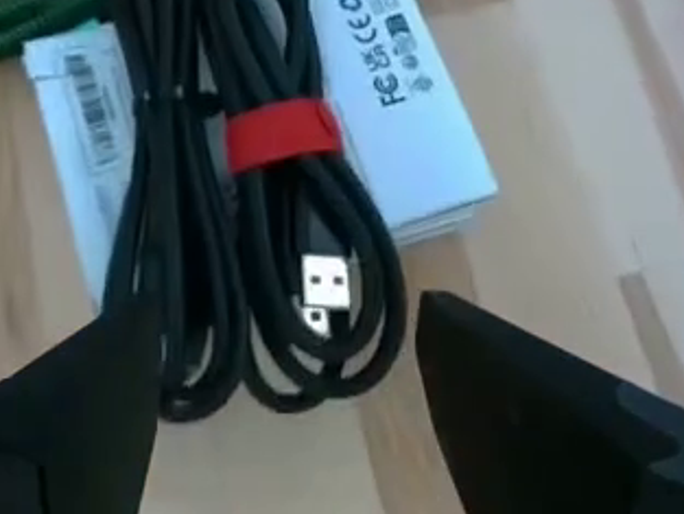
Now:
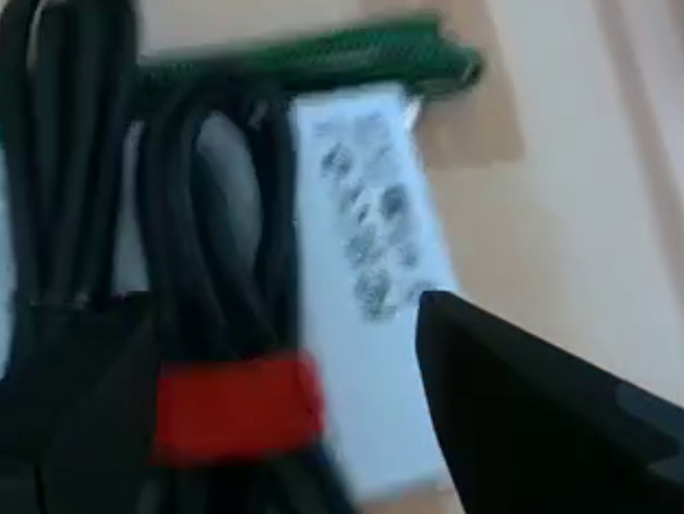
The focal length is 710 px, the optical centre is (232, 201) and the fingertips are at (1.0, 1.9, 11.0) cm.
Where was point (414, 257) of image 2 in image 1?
[415, 62]
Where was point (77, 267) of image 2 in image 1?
[175, 73]
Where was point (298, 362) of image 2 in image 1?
[321, 105]
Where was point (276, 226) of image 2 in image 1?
[296, 21]
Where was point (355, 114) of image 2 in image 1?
out of view
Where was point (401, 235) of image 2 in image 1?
[403, 49]
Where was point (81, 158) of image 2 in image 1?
[168, 5]
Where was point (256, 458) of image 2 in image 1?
[293, 158]
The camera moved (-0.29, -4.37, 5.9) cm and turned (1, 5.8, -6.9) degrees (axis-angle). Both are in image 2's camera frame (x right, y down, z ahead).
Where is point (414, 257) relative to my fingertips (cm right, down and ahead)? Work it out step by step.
In image 1: (415, 62)
Lens distortion: small
Without the rotation = (415, 62) rotated by (-1, -5.8, 6.9) degrees = (354, 96)
Shift in y = 96 - 257 = -161 px
Pixels from centre = 96 - 201 = -105 px
Depth = (focal length * move down - pixels from centre * move ahead) / shift = (710 * (-4.37) - (-105) * 5.9) / (-161) = (-3102.7 - (-619.5)) / (-161) = -2483.2 / (-161) = 15.4 cm
Right of the camera = (x - centre x) * depth / focal length = (414 - 232) * 15.4 / 710 = 3.9 cm
Down from the camera = (y - centre y) * depth / focal length = (257 - 201) * 15.4 / 710 = 1.2 cm
Offset = (right, down, depth) - fingertips = (3.9, 1.2, 15.4) - (1.0, 1.9, 11.0) = (2.9, -0.7, 4.4) cm
Between the fingers? no
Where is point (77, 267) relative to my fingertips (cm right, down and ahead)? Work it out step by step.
In image 1: (175, 73)
Lens distortion: small
Without the rotation = (175, 73) rotated by (-1, -5.8, 6.9) degrees = (118, 74)
Shift in y = 74 - 267 = -193 px
Pixels from centre = 74 - 201 = -127 px
Depth = (focal length * move down - pixels from centre * move ahead) / shift = (710 * (-4.37) - (-127) * 5.9) / (-193) = (-3102.7 - (-749.3)) / (-193) = -2353.4 / (-193) = 12.2 cm
Right of the camera = (x - centre x) * depth / focal length = (77 - 232) * 12.2 / 710 = -2.7 cm
Down from the camera = (y - centre y) * depth / focal length = (267 - 201) * 12.2 / 710 = 1.1 cm
Offset = (right, down, depth) - fingertips = (-2.7, 1.1, 12.2) - (1.0, 1.9, 11.0) = (-3.7, -0.8, 1.2) cm
Between the fingers? maybe
